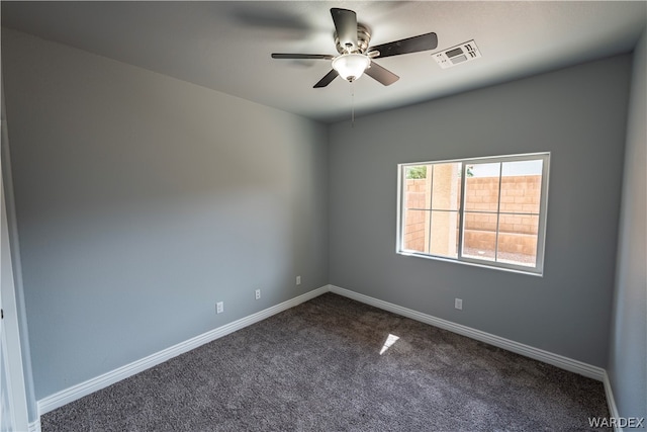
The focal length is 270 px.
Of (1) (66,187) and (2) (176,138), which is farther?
(2) (176,138)

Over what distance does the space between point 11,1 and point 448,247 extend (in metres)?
3.79

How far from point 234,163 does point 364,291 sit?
237cm

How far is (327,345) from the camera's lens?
2664 mm

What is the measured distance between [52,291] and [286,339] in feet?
6.27

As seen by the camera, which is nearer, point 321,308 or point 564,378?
point 564,378

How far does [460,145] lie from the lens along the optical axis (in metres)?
2.76

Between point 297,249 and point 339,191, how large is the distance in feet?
3.34

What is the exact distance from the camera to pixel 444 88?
259 centimetres

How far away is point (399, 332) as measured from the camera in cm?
290

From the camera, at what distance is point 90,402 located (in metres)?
1.93

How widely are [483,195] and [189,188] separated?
2907 mm

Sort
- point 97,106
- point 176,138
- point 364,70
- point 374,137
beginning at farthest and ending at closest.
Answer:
point 374,137, point 176,138, point 97,106, point 364,70

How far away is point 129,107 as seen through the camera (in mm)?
2137

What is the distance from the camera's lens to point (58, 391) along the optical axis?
188 centimetres

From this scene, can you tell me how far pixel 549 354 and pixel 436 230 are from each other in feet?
4.84

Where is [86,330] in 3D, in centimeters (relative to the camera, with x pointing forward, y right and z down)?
(199, -177, 85)

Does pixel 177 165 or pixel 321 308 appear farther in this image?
pixel 321 308

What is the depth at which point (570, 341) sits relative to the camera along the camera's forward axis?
225 centimetres

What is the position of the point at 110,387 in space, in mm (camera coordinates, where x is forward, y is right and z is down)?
(2062, -1644, 1328)

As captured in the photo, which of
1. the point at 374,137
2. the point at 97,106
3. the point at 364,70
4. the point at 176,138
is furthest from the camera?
the point at 374,137

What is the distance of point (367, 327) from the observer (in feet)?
9.93

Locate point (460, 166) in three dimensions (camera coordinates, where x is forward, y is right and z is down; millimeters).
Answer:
(2838, 1456, -527)
